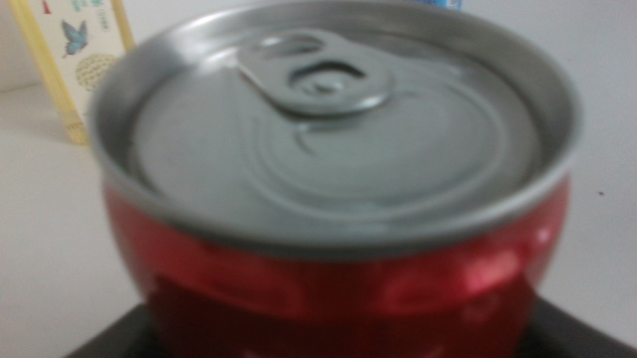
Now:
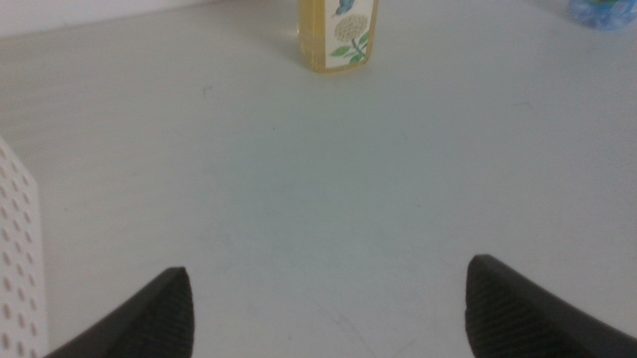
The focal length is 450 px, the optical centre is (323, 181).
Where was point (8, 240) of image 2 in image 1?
out of view
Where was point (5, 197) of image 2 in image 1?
out of view
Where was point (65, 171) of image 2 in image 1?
out of view
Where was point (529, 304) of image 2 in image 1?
on the gripper
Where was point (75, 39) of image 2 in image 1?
out of view
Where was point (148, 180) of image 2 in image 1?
out of view
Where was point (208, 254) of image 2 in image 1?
out of view
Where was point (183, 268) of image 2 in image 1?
on the gripper
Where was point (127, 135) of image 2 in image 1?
out of view
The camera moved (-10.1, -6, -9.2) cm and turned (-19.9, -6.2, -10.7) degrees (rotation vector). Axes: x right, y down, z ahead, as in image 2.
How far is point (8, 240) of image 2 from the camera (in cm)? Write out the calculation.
In image 1: out of view, so can't triangulate
Depth ≈ 26.2 cm
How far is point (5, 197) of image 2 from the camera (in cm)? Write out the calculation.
In image 1: out of view, so can't triangulate
Depth ≈ 27.5 cm
